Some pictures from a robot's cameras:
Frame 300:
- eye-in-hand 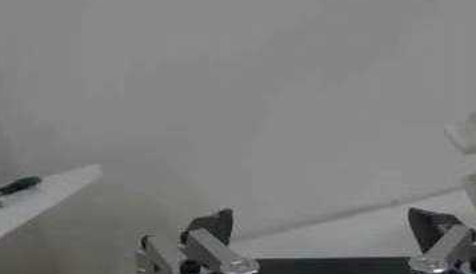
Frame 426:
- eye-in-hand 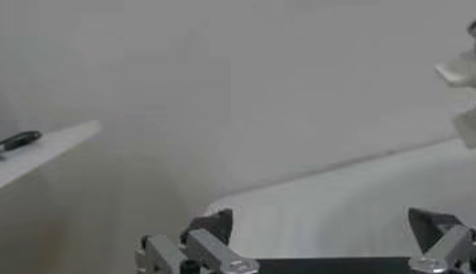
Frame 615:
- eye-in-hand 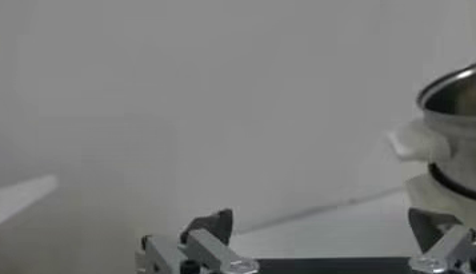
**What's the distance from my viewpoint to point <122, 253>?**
about 0.833 m

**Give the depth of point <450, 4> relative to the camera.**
about 0.657 m

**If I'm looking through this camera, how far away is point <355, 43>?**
about 0.691 m

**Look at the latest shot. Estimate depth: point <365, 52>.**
about 0.693 m

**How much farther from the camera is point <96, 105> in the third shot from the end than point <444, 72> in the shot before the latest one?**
0.396 m

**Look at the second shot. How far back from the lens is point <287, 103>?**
about 0.740 m

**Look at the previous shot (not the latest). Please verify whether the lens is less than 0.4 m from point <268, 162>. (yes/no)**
no

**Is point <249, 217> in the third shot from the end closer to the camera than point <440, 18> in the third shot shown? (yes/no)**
no

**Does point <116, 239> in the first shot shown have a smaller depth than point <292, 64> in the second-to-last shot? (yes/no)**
no

